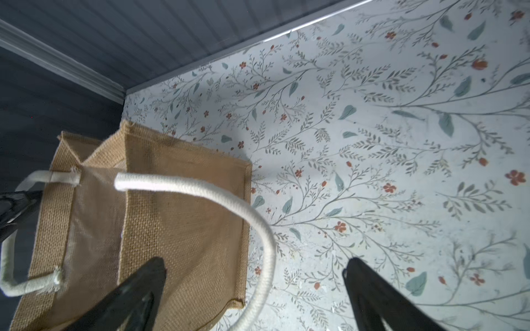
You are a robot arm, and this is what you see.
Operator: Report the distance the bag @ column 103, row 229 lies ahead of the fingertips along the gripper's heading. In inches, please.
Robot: Approx. 5.9 inches
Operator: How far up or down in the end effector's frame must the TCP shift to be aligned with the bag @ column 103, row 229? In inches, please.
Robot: Down: 5.0 inches
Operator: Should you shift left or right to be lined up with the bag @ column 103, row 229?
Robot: Left
